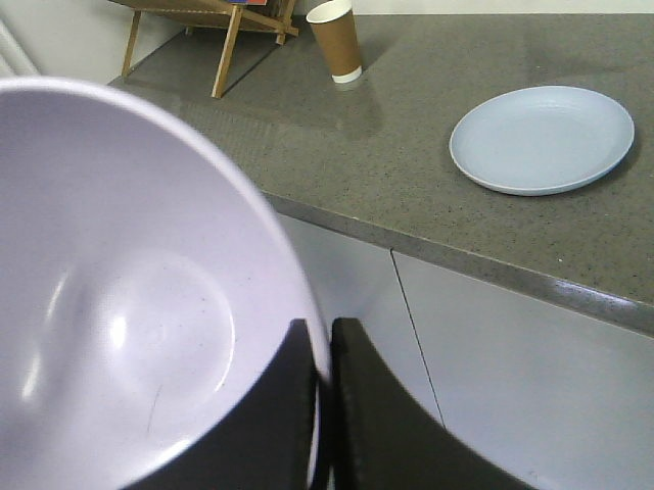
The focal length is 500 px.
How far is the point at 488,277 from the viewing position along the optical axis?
622 mm

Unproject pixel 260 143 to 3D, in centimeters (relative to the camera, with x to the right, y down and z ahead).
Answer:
(-12.5, -15.7, 92.9)

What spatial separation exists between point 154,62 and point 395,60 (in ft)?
2.413

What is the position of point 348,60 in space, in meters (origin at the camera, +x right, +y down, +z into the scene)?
(0.040, -0.321, 0.967)

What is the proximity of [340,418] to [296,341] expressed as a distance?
0.019 m

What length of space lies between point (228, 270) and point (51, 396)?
0.071m

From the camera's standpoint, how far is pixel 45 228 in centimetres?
16.1

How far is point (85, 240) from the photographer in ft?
0.551

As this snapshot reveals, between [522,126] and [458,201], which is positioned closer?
[458,201]

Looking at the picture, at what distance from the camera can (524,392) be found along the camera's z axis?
78.2 centimetres

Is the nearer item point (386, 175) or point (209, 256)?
point (209, 256)

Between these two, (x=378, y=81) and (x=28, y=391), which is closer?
(x=28, y=391)

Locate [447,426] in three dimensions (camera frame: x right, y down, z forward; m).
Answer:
(0.258, 0.429, 1.100)

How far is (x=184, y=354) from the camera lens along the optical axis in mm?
170

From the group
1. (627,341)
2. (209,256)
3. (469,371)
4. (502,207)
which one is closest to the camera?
(209,256)

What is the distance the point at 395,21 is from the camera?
112.8 cm

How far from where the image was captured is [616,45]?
0.817 meters

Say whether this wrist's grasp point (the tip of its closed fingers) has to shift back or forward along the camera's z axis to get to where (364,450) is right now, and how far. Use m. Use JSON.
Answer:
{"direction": "back", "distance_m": 0.053}

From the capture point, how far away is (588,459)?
0.816 meters

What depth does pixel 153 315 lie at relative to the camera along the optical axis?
0.565ft

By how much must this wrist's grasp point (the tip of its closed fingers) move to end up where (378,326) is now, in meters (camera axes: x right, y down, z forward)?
(0.095, 0.153, 0.822)

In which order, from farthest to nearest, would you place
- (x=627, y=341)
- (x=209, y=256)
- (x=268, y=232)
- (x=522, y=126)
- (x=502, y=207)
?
1. (x=522, y=126)
2. (x=502, y=207)
3. (x=627, y=341)
4. (x=209, y=256)
5. (x=268, y=232)

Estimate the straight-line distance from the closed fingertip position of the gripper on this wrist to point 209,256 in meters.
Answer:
0.062

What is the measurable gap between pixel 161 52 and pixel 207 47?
16.4cm

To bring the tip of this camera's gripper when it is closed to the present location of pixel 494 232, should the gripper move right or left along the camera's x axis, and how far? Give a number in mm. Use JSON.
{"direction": "right", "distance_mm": 202}

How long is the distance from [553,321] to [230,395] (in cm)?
54.3

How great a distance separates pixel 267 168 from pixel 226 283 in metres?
0.712
